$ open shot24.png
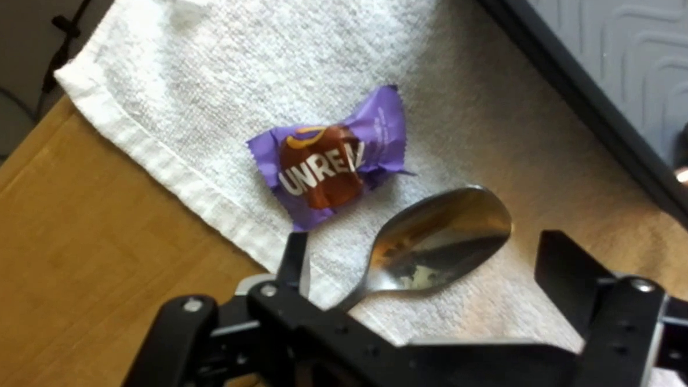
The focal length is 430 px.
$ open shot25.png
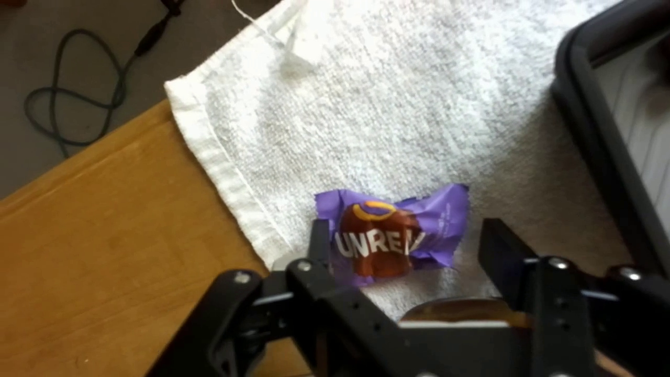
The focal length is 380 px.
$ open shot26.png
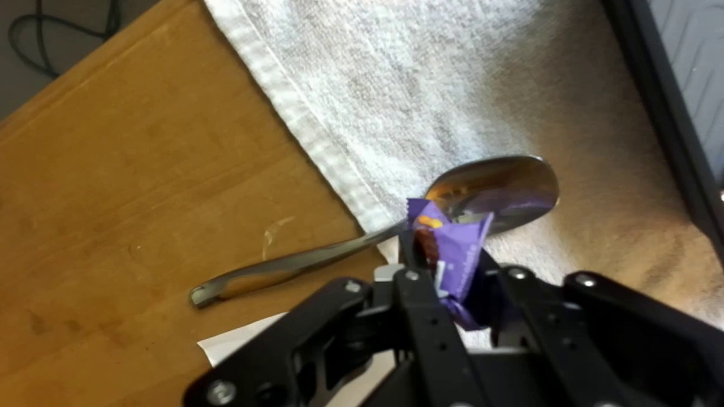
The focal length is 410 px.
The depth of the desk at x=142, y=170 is 9.1 inches.
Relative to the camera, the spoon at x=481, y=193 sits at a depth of 7.4 inches.
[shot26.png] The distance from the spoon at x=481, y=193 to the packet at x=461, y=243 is 1.9 inches.
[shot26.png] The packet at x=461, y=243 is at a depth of 5.7 inches.
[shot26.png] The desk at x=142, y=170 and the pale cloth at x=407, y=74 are 6.1 inches apart.
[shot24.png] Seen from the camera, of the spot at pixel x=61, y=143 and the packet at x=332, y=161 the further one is the spot at pixel x=61, y=143.
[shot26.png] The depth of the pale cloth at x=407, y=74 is 7.7 inches.
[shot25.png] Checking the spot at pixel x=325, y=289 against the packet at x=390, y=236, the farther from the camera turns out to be the packet at x=390, y=236.
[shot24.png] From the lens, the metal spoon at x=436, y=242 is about 6.7 inches away.
